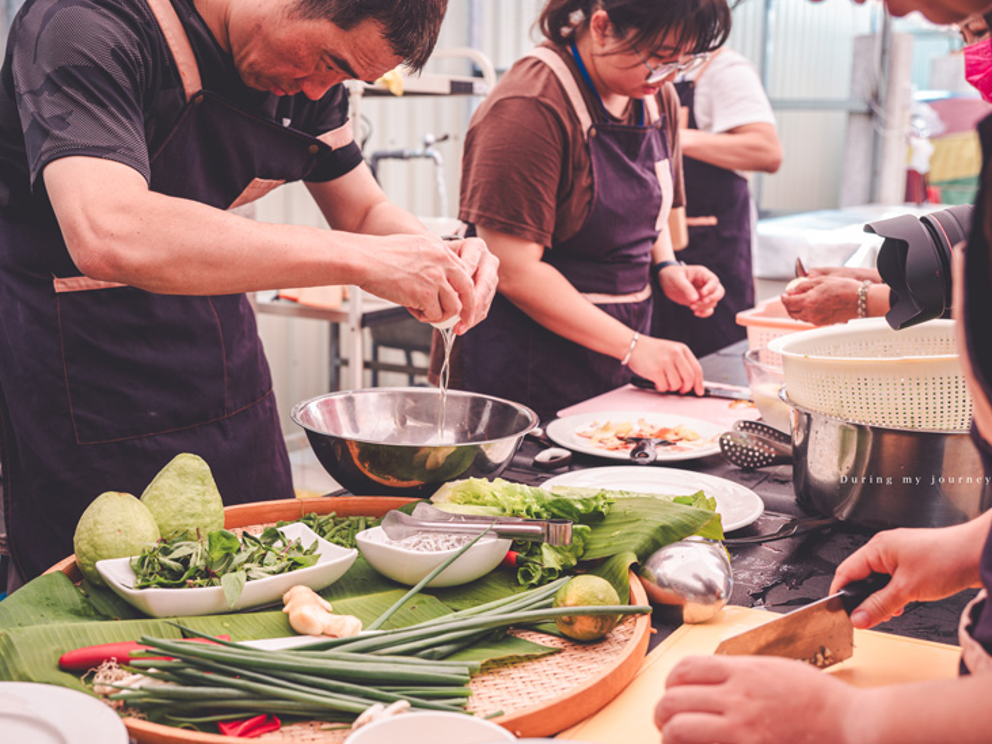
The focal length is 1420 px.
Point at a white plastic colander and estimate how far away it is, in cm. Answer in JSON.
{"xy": [878, 375], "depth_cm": 153.0}
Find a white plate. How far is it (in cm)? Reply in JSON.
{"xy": [216, 595], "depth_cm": 129.7}
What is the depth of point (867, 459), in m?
1.521
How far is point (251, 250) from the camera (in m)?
1.503
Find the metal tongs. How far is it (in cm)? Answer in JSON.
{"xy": [474, 526], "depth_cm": 139.5}
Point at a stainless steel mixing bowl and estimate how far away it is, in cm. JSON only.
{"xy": [411, 437], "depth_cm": 171.9}
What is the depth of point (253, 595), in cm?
131.4
